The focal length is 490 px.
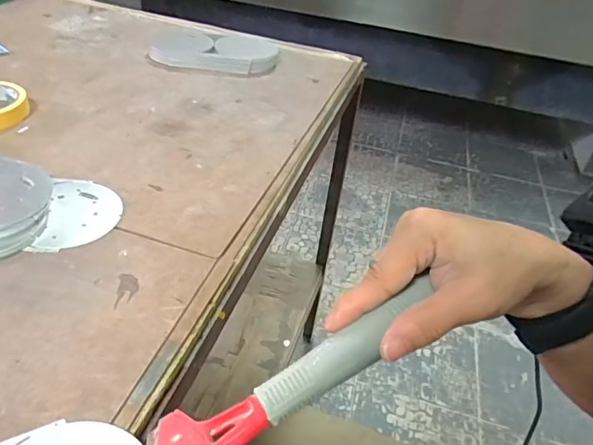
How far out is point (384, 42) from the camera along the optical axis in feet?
5.497

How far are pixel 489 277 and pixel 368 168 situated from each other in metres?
1.678

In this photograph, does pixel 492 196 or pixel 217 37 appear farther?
pixel 492 196

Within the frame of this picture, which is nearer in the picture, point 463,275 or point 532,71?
point 463,275

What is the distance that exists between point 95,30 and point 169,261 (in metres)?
0.577

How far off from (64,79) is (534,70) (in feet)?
4.603

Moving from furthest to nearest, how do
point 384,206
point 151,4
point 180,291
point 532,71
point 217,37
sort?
point 151,4 > point 384,206 > point 532,71 > point 217,37 > point 180,291

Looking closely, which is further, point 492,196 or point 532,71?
point 492,196

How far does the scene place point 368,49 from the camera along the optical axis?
1.713m

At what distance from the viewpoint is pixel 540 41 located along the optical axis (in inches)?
56.43

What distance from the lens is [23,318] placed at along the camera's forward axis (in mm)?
340

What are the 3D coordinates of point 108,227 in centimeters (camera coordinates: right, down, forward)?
(-16.8, 0.5, 42.7)

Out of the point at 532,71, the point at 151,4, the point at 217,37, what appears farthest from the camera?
the point at 151,4

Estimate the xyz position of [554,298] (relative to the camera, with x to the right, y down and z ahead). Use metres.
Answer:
(0.156, 0.046, 0.308)

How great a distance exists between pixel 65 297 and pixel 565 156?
6.558 feet

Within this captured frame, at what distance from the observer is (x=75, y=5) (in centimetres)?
88.4

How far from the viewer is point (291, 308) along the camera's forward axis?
1.044 m

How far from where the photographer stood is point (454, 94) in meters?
1.763

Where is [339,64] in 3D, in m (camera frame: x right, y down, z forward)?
(0.068, -0.251, 0.784)

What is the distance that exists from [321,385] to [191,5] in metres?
1.906

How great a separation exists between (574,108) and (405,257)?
5.386 ft

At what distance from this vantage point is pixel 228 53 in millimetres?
724

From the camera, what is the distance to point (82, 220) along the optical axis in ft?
1.405
